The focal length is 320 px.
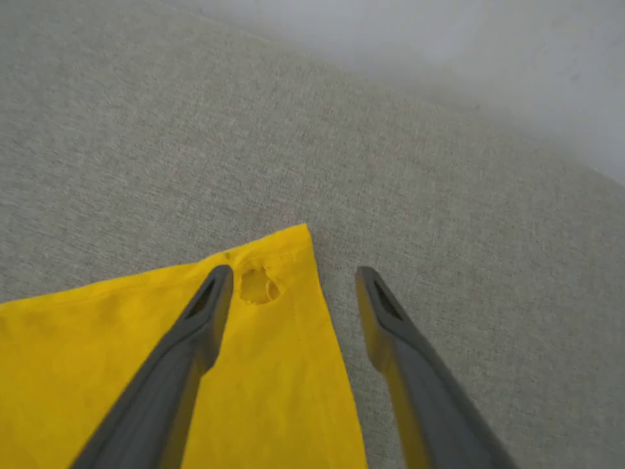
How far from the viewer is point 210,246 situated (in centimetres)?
16.6

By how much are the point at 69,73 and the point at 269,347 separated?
0.199 metres

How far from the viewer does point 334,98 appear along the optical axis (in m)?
0.219

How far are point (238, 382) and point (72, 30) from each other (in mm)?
238

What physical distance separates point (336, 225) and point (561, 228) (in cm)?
16.4

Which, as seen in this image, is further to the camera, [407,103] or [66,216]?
[407,103]

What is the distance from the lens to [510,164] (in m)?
0.236

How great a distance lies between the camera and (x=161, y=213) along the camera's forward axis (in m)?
0.166

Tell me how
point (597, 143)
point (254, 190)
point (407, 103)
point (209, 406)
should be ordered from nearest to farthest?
1. point (209, 406)
2. point (254, 190)
3. point (407, 103)
4. point (597, 143)

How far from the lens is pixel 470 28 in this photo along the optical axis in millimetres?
265

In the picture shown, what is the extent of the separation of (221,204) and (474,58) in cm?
26.4

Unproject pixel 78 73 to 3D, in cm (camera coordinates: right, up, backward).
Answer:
(-14.1, 9.7, -18.2)

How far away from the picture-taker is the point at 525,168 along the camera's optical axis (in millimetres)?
239

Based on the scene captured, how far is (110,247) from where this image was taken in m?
0.155

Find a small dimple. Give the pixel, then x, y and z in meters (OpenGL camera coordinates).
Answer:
(255, 286), at (-0.029, -0.026, -0.163)

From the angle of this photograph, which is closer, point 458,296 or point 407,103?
point 458,296

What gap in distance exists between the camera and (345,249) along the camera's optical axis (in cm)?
18.3

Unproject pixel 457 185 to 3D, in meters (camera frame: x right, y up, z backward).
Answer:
(0.095, 0.032, -0.217)
